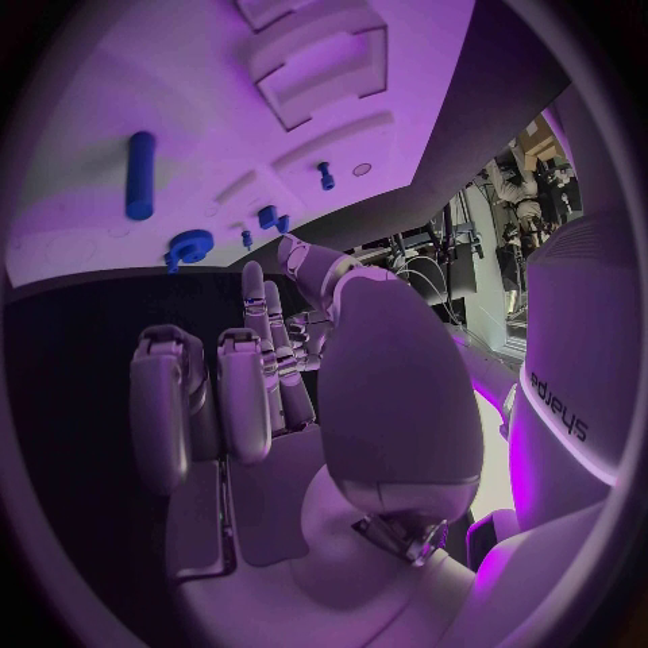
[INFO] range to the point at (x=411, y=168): 19.6 cm
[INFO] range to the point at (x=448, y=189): 29.1 cm
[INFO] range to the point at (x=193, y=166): 10.2 cm
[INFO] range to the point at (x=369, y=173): 18.8 cm
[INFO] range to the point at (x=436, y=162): 19.6 cm
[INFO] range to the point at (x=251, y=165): 13.2 cm
